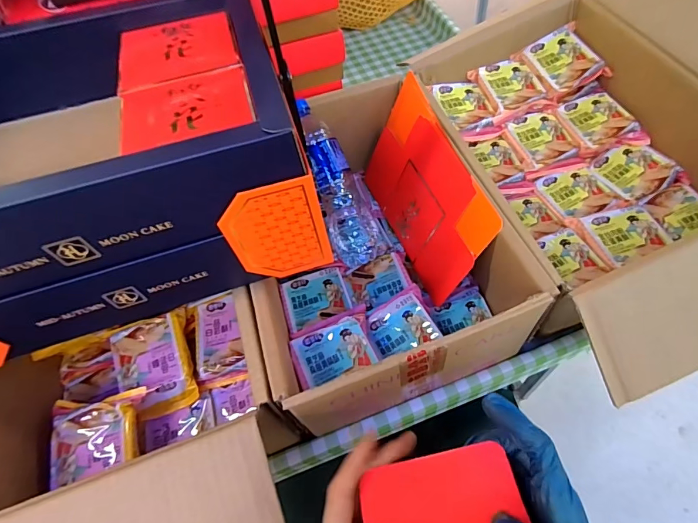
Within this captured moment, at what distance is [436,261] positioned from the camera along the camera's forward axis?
0.51 metres

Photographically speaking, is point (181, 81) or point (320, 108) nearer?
point (181, 81)

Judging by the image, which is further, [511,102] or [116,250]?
[511,102]

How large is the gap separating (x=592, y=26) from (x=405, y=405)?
1.926ft

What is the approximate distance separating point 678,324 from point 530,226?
21.8 centimetres

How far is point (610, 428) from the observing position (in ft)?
3.20

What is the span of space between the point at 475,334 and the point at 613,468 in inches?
36.25

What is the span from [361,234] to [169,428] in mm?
330

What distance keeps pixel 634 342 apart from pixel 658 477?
847 millimetres

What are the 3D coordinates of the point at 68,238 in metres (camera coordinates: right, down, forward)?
(-0.199, -0.016, 0.313)

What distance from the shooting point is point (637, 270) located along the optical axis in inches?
14.21

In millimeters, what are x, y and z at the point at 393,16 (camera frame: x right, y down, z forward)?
(118, -623, 1025)

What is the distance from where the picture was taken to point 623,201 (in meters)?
0.51

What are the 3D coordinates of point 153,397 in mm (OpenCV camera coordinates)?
(-221, 157, 491)

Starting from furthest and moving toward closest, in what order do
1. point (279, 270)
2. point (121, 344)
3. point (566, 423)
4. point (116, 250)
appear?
point (566, 423) → point (121, 344) → point (279, 270) → point (116, 250)

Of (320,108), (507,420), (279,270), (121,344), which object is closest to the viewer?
(507,420)

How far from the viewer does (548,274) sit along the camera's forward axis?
0.38 m

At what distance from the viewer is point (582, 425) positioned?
998mm

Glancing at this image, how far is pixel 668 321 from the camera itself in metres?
0.37

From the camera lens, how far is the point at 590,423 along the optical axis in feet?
3.26

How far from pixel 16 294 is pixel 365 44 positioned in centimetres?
88.5

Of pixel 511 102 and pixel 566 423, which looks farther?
pixel 566 423

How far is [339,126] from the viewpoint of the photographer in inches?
23.78
